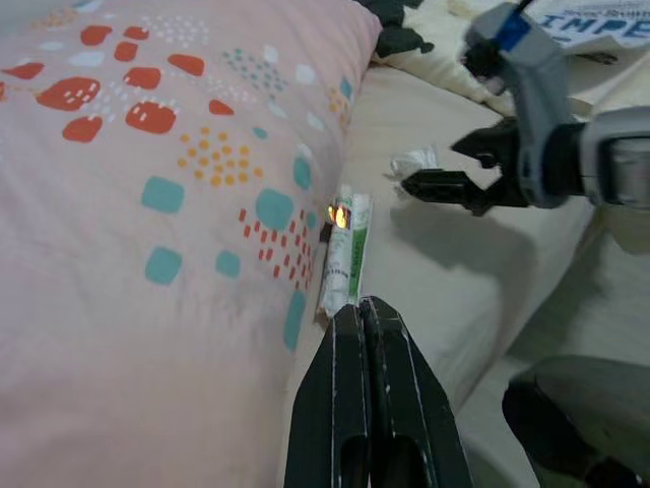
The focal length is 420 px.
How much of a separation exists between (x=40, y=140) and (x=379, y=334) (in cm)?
26.7

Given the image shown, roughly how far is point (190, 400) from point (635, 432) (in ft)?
1.037

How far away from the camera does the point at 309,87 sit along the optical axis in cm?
39.4

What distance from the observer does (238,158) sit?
0.959ft

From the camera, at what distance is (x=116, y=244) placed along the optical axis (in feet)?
0.742

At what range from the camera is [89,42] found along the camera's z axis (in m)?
0.342

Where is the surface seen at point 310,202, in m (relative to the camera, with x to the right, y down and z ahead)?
(-0.014, -0.032, 0.312)

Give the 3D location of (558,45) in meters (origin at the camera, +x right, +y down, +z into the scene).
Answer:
(0.152, -0.134, 0.276)

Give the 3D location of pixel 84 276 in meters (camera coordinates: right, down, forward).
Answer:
(-0.124, 0.015, 0.212)

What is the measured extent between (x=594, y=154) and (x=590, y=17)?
0.388 meters

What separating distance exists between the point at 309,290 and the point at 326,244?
0.228ft

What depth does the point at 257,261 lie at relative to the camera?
0.260 meters

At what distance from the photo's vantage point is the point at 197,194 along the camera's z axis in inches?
10.34

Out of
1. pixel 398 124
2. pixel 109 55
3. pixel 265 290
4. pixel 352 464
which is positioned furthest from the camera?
pixel 398 124

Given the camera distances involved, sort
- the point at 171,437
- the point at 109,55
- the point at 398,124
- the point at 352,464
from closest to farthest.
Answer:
the point at 352,464, the point at 171,437, the point at 109,55, the point at 398,124

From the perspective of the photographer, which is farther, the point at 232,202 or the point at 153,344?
the point at 232,202

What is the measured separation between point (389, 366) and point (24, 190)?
243 millimetres

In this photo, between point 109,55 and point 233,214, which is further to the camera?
point 109,55

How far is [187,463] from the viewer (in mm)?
195

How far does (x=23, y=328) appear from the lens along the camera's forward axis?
0.634 feet

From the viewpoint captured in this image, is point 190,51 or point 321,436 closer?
point 321,436

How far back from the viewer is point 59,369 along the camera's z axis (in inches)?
7.45

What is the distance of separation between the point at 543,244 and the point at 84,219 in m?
0.385
